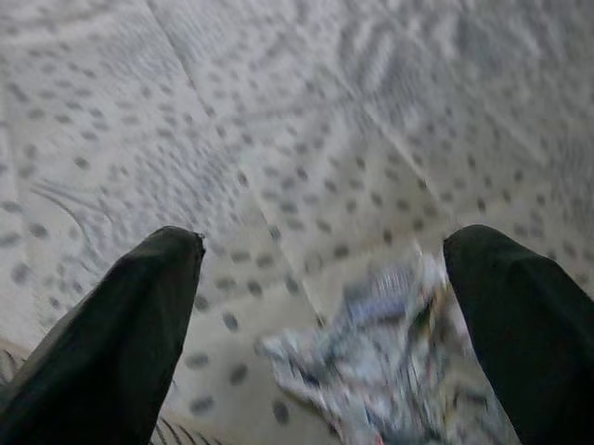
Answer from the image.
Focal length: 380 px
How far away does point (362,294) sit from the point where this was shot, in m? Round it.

0.16 m

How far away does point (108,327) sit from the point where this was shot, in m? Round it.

0.06 m

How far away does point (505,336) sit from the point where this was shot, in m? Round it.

0.08 m

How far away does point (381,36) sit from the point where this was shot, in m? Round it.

0.30 m

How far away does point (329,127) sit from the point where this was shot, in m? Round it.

0.22 m

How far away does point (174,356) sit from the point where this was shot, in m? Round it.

0.09 m

